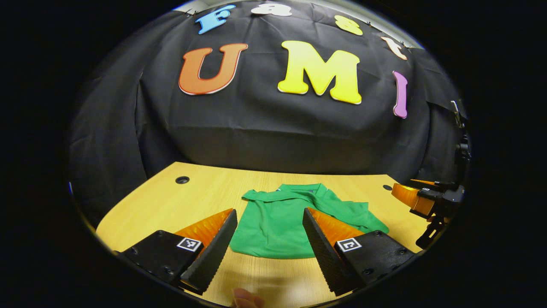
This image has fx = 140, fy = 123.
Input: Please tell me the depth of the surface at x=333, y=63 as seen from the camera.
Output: 15.0in.
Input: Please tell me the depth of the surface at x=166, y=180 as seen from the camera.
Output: 13.7in.
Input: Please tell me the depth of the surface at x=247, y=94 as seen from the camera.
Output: 17.1in.
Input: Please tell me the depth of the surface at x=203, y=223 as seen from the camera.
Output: 3.8in.
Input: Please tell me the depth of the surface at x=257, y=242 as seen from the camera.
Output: 7.8in.
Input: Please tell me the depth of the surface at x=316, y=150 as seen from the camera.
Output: 19.6in.
